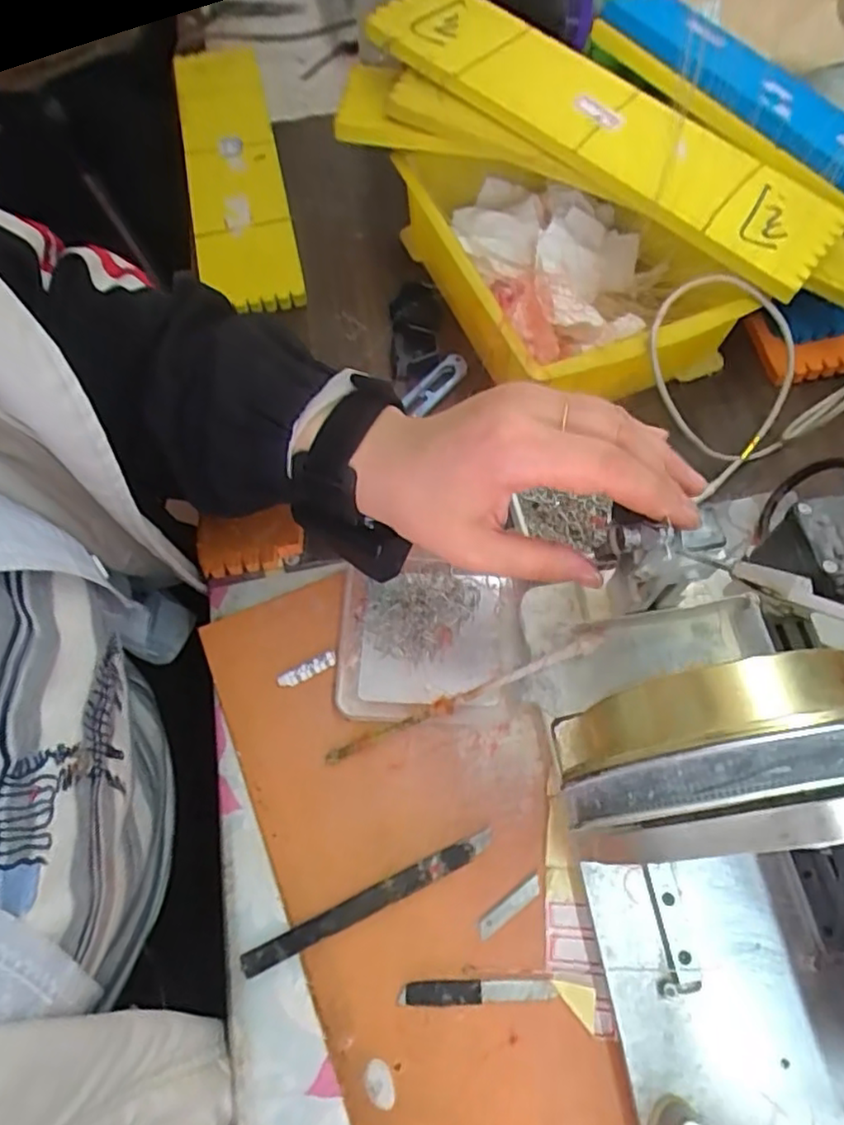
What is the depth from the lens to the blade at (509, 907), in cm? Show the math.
Edges: (478, 933), (540, 881)
True span across the line of sight: about 4.2 cm
Span in the image = sqrt((540 - 478)^2 + (933 - 881)^2) = 81 px
Focal length: about 650 px
Distance from the camera = focal length * true span / span in the image = 650 * 4.2 / 81 = 33.7 cm
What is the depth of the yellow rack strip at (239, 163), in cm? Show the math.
Edges: (208, 50), (260, 311)
True span across the line of sight: about 23.1 cm
Span in the image = sqrt((260 - 208)^2 + (311 - 50)^2) = 266 px
Distance from the camera = focal length * true span / span in the image = 650 * 23.1 / 266 = 56.4 cm
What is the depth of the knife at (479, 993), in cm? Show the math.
Edges: (399, 995), (556, 990)
True span across the line of sight: about 7.7 cm
Span in the image = sqrt((556 - 399)^2 + (995 - 990)^2) = 157 px
Distance from the camera = focal length * true span / span in the image = 650 * 7.7 / 157 = 31.9 cm
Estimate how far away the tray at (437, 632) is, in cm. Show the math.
Edges: (337, 643), (518, 644)
True span across the line of sight: about 10.9 cm
Span in the image = sqrt((518 - 337)^2 + (644 - 643)^2) = 181 px
Distance from the camera = focal length * true span / span in the image = 650 * 10.9 / 181 = 39.1 cm
